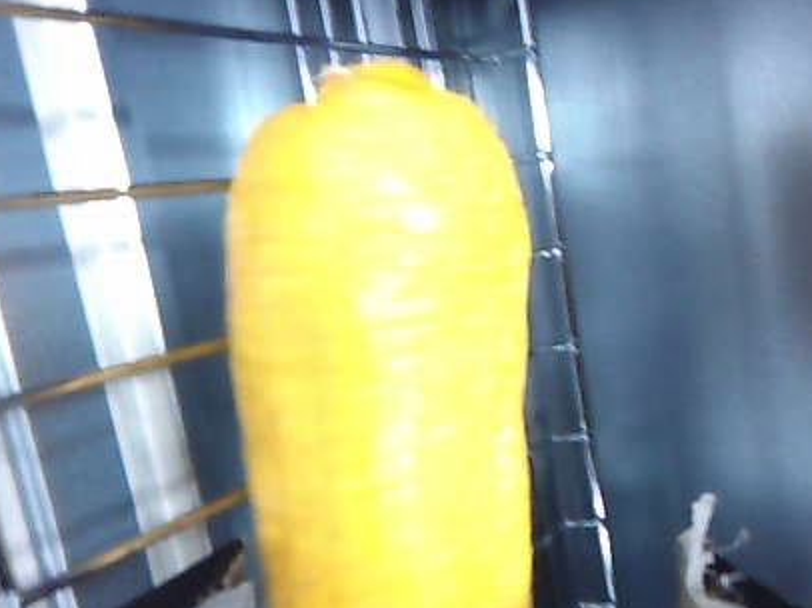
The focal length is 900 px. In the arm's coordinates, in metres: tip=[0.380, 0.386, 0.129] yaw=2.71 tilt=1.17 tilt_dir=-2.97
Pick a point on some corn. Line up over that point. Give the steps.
Corn: at (387, 477)
Where the gripper would land: (471, 565)
Gap right in the picture ≈ -0.013 m
Gap up in the picture ≈ 0.013 m
Picture right, in the arm's axes = (cos(yaw), sin(yaw)) = (cos(2.71), sin(2.71)) = (-0.908, 0.418)
Picture up, in the arm's axes = (-sin(yaw), cos(yaw)) = (-0.418, -0.908)
Move = gap right × picture right + gap up × picture up = -0.013 × (-0.908, 0.418) + 0.013 × (-0.418, -0.908) = (0.006, -0.017) m
New position = tip + move = (0.380, 0.386) + (0.006, -0.017) = (0.386, 0.369) m
Distance to move = √(0.006² + (-0.017)²) = 0.018 m
Lined up before the move (within 0.02 m)? 0.018 < 0.02, so yes
